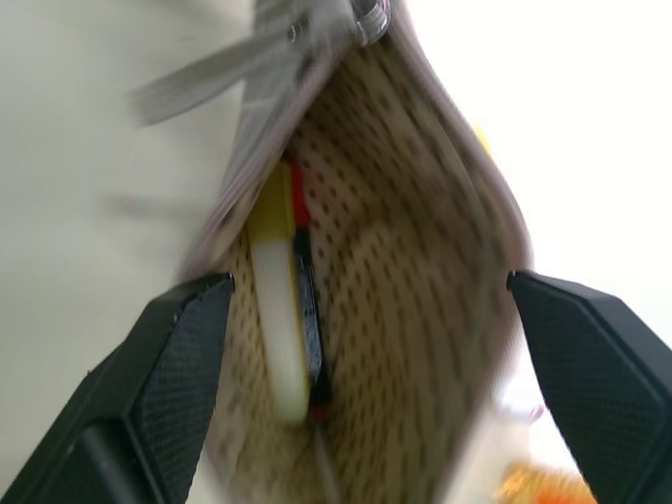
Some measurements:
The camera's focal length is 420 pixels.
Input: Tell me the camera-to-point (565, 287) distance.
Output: 8.1 cm
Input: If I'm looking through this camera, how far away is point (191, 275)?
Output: 10.3 cm
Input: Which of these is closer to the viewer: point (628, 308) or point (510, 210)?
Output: point (628, 308)
